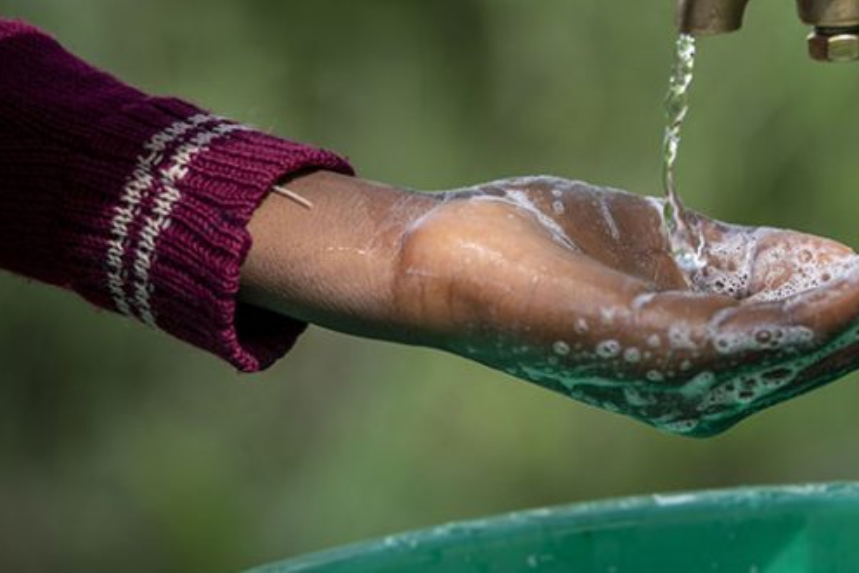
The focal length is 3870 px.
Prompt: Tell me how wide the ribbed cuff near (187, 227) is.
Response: About 8.1 centimetres.

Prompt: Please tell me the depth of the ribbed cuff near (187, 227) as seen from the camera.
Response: About 123.3 centimetres.

